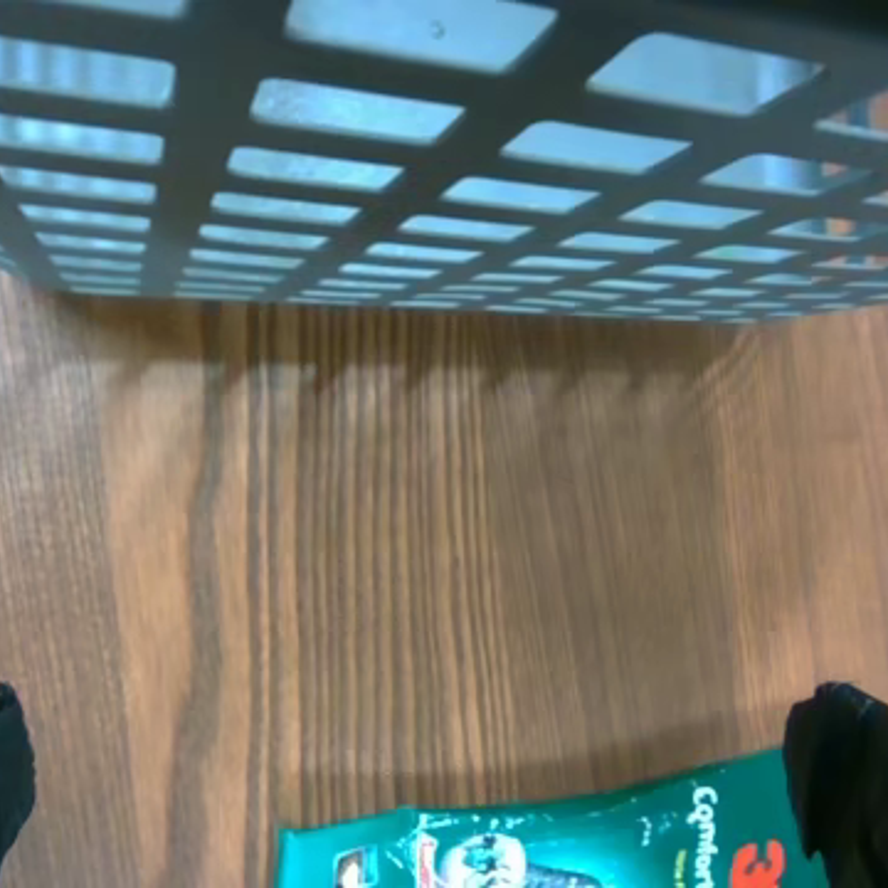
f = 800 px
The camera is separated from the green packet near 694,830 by three hundred forty-four millimetres.
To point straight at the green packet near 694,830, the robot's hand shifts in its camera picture down.
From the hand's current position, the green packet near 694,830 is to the right.
